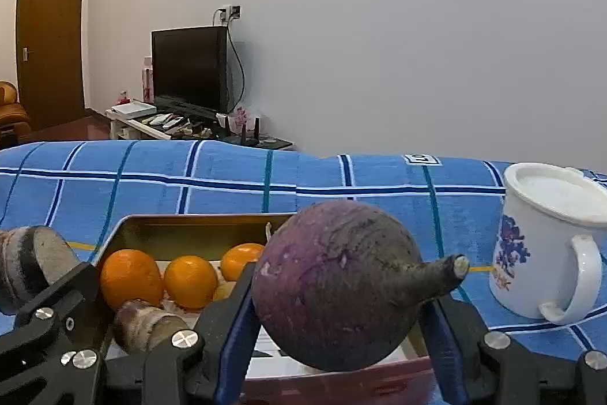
> From the viewpoint of someone looking out from the camera, is the white mug on their right or left?
Right
> If someone at the camera is told to take the rightmost of the two, which do they pick, the round purple radish or the white mug?
The white mug
> If you set aside whichever of the round purple radish and the lid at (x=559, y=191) is farther from the camera, is the round purple radish what remains?
Yes
> Which way in the image would the lid need to slide to cover the round purple radish, right or left?
Left
> Does the round purple radish fail to be nearer the camera than the lid?
No
> Which edge of the photo, right or left, is the lid nearer to?
Right
